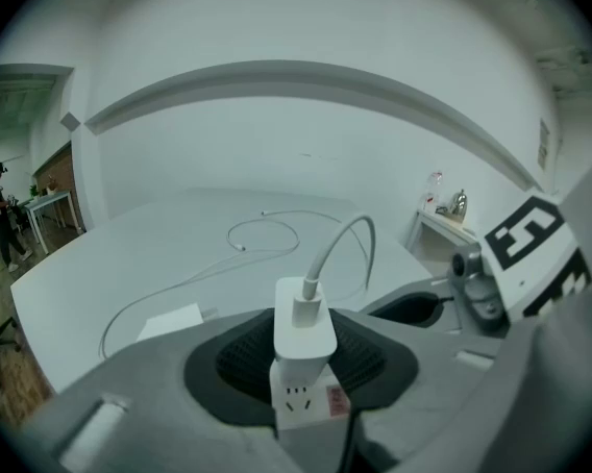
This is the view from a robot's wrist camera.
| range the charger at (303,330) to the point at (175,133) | 56.8 inches. |
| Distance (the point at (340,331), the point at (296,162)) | 39.3 inches. |
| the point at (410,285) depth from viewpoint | 5.5 inches. |
